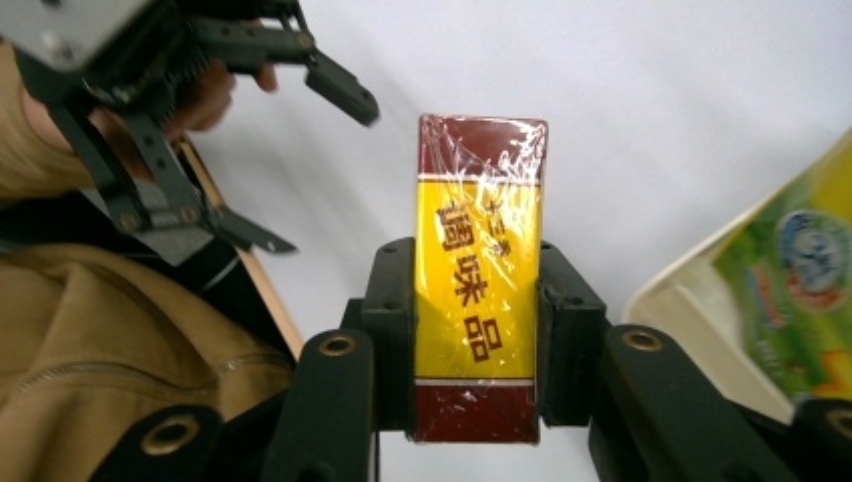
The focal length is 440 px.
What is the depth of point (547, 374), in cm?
7.7
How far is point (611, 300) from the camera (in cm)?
26.8
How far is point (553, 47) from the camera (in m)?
0.33
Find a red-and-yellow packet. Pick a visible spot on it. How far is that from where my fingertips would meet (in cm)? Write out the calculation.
Where the fingertips would meet: at (459, 266), depth ≈ 11.2 cm
Red-and-yellow packet: at (483, 153), depth ≈ 8.3 cm
Forward = object depth - fingertip depth = 8.3 - 11.2 = -2.9 cm
Right of the fingertips ≈ 0.2 cm
Down from the fingertips ≈ -2.3 cm
Distance = √(forward² + right² + down²) = √((-2.9)² + 0.2² + (-2.3)²) = 3.7 cm
